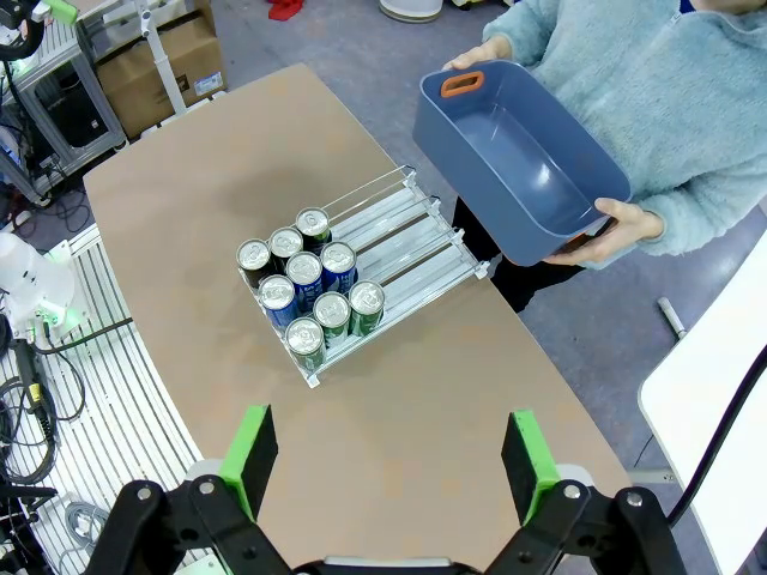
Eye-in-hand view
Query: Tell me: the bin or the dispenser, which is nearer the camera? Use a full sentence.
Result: In the depth comparison of the bin and the dispenser, the closer one is the bin.
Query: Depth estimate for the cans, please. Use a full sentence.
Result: Along the camera's viewing axis, the cans are 618 millimeters out.
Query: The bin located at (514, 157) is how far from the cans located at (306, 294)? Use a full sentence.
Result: The distance from the cans to the bin is 375 millimeters.
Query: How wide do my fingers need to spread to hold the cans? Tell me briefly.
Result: The breadth of the cans is about 41 millimeters.
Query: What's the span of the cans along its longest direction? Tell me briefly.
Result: End to end, the cans span about 72 millimeters.
